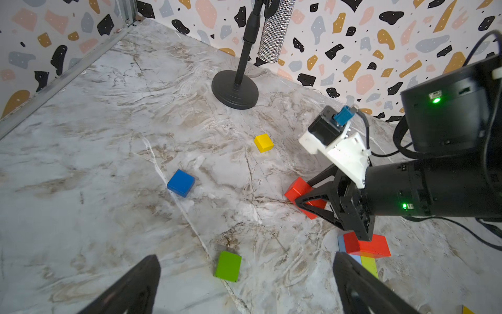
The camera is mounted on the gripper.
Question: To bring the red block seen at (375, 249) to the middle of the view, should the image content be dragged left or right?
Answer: left

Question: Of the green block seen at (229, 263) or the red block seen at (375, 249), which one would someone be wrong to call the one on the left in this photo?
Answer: the red block

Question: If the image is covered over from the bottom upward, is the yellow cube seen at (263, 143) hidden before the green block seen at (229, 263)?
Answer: no

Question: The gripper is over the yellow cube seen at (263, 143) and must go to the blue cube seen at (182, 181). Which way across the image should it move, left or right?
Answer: left

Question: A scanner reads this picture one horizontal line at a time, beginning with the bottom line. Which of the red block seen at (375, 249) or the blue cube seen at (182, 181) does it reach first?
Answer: the red block

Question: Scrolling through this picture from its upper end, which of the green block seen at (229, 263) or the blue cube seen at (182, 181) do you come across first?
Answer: the blue cube

